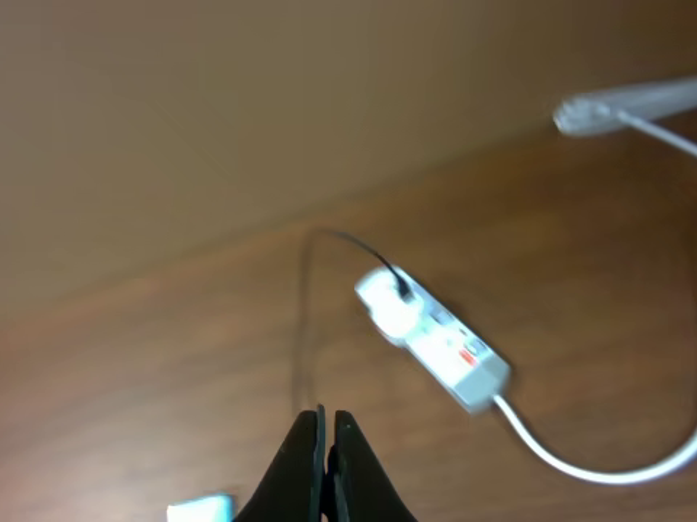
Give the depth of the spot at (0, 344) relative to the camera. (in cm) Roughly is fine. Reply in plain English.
From the lens, the spot at (0, 344) is about 77 cm away.
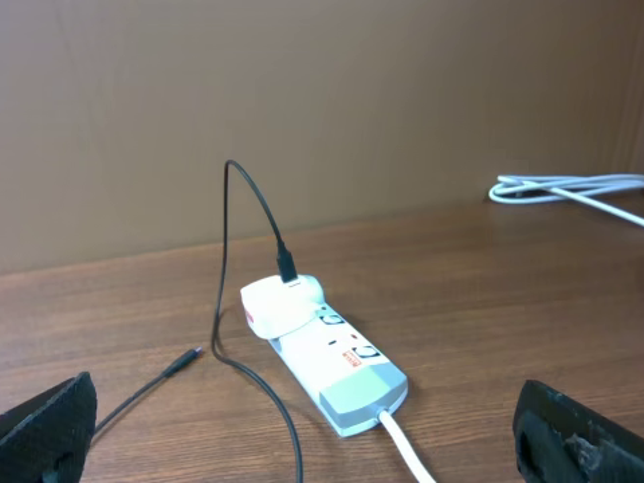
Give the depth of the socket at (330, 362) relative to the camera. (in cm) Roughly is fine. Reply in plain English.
From the lens, the socket at (330, 362) is about 34 cm away.
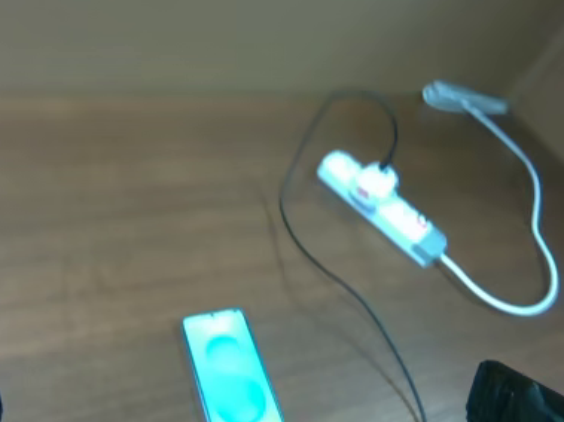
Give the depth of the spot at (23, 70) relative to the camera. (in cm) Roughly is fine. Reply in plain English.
From the lens, the spot at (23, 70) is about 61 cm away.
